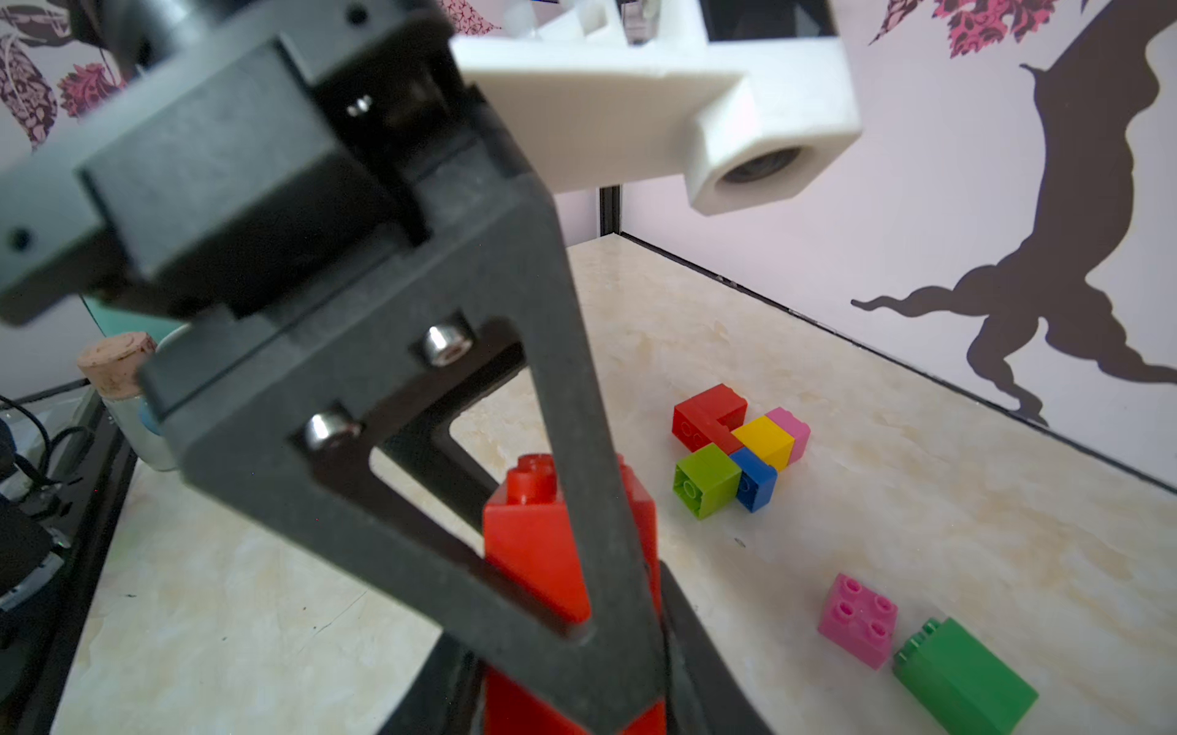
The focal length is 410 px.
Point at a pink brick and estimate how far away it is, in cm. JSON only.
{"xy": [860, 614], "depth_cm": 24.4}
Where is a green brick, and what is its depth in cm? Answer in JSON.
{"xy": [708, 470], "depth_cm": 31.3}
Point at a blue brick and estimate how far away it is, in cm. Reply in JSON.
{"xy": [758, 476], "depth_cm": 30.8}
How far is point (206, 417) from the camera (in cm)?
5.7
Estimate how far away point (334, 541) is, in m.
0.061
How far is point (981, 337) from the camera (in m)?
0.414
